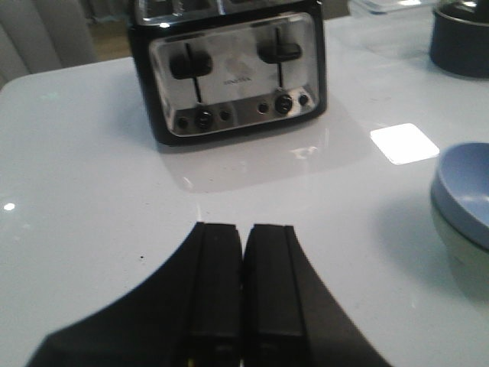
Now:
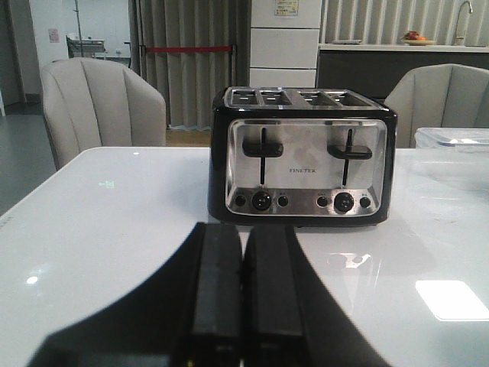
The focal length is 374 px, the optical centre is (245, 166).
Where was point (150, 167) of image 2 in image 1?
[82, 93]
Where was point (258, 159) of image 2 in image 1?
[189, 79]
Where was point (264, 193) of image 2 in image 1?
[204, 110]
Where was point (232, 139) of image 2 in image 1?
[156, 63]
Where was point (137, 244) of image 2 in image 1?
[89, 187]
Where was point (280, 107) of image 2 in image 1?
[200, 15]
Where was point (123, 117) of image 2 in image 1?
[37, 27]
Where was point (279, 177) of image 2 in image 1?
[215, 91]
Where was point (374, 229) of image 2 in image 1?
[315, 123]
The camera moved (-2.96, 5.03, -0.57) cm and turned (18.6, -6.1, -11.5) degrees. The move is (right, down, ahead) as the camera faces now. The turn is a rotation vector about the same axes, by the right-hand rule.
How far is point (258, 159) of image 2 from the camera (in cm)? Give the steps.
Same point in image 1: (189, 79)
Lens distortion: small
With the camera's turn undone = (189, 79) rotated by (-18.6, 6.1, 11.5) degrees = (236, 196)
Disparity in y = 196 - 159 = 37 px
Pixels from centre = 196 - 166 = 30 px
Depth = (focal length · move down - pixels from centre · move ahead) / disparity = (374 · 5.03 - 30 · (-0.57)) / 37 = (1881.22 - (-17.1)) / 37 = 1898.32 / 37 = 51.3 cm
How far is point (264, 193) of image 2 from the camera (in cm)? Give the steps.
Same point in image 1: (204, 110)
Lens distortion: small
With the camera's turn undone = (204, 110) rotated by (-18.6, 6.1, 11.5) degrees = (244, 229)
Disparity in y = 229 - 193 = 36 px
Pixels from centre = 229 - 166 = 63 px
Depth = (focal length · move down - pixels from centre · move ahead) / disparity = (374 · 5.03 - 63 · (-0.57)) / 36 = (1881.22 - (-35.91)) / 36 = 1917.13 / 36 = 53.3 cm
